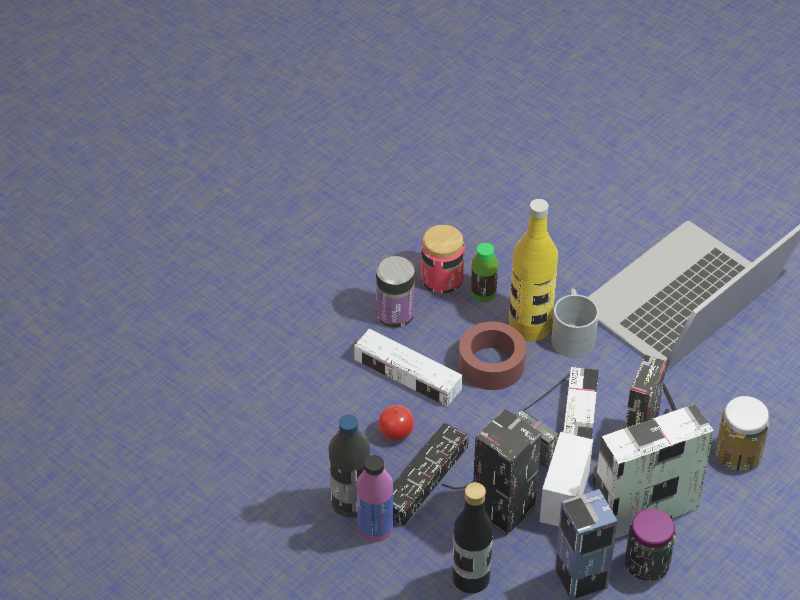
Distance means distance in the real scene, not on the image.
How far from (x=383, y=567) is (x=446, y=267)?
59.7cm

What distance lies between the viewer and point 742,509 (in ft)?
10.310

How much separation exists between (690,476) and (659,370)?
0.588 ft

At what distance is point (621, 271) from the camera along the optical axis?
3.479m

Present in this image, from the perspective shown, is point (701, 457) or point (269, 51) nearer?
point (701, 457)

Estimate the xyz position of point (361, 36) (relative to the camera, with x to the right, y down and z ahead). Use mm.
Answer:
(-78, -537, 3930)

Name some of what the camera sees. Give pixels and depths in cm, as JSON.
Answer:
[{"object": "bottle", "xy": [346, 465], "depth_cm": 302.8}, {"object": "jar", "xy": [742, 433], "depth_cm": 311.9}]

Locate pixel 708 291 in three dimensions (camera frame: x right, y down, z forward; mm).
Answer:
(551, -15, 3446)

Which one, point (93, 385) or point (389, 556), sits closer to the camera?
point (389, 556)

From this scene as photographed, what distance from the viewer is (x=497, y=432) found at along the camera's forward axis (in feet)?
9.829

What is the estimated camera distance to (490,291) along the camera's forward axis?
342.8cm

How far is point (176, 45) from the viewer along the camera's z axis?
3.912m

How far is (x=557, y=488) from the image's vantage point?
10.034 feet

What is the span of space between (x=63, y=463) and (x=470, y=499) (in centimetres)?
74.1

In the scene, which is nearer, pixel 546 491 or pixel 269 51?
pixel 546 491

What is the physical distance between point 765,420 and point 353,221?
2.906 ft

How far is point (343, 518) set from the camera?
3.131m

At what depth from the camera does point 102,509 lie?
3143 mm
